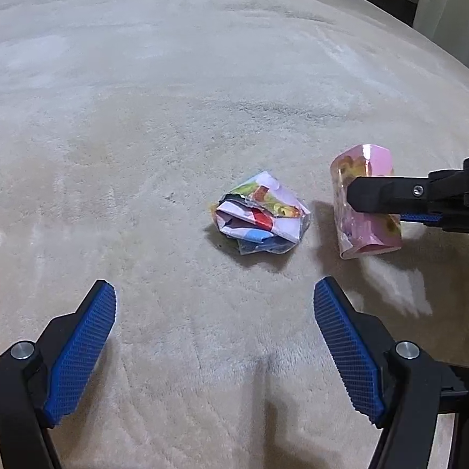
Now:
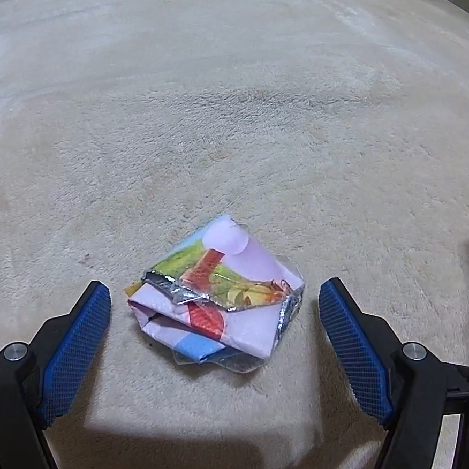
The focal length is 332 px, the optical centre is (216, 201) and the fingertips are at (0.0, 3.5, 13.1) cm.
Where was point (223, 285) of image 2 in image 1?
[270, 202]
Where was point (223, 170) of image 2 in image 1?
[254, 151]
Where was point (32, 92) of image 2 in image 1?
[112, 84]
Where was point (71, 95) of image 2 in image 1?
[149, 91]
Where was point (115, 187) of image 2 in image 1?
[186, 154]
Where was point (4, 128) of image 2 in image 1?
[97, 107]
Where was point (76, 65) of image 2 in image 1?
[139, 68]
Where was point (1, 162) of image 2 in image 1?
[99, 129]
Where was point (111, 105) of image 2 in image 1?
[180, 102]
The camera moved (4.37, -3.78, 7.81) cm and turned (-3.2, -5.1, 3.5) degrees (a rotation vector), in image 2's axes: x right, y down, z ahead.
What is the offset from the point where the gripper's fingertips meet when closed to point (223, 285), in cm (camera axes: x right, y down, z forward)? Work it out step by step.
Same point in image 1: (270, 202)
Lens distortion: small
With the camera's turn undone = (270, 202) rotated by (3.2, 5.1, -3.5) degrees = (300, 179)
Disparity in y = 179 - 285 = -106 px
Pixels from centre = 179 - 201 = -22 px
Depth = (focal length * move down - pixels from centre * move ahead) / disparity = (332 * (-3.78) - (-22) * 7.81) / (-106) = (-1254.96 - (-171.82)) / (-106) = -1083.14 / (-106) = 10.2 cm
Right of the camera = (x - centre x) * depth / focal length = (223 - 216) * 10.2 / 332 = 0.2 cm
Down from the camera = (y - centre y) * depth / focal length = (285 - 201) * 10.2 / 332 = 2.6 cm
Offset = (right, down, depth) - fingertips = (0.2, 2.6, 10.2) - (0.0, 3.5, 13.1) = (0.2, -0.9, -2.9) cm
If I closed now, would that point be between the fingertips? maybe
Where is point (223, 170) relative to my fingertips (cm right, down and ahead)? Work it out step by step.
Same point in image 1: (254, 151)
Lens distortion: small
With the camera's turn undone = (254, 151) rotated by (3.2, 5.1, -3.5) degrees = (281, 128)
Disparity in x = 281 - 223 = 58 px
Pixels from centre = 281 - 216 = 65 px
Depth = (focal length * move right - pixels from centre * move ahead) / disparity = (332 * 4.37 - 65 * 7.81) / 58 = (1450.84 - 507.65) / 58 = 943.19 / 58 = 16.3 cm
Right of the camera = (x - centre x) * depth / focal length = (223 - 216) * 16.3 / 332 = 0.3 cm
Down from the camera = (y - centre y) * depth / focal length = (170 - 201) * 16.3 / 332 = -1.5 cm
Offset = (right, down, depth) - fingertips = (0.3, -1.5, 16.3) - (0.0, 3.5, 13.1) = (0.3, -5.0, 3.2) cm
If I closed now, would that point be between the fingertips? no
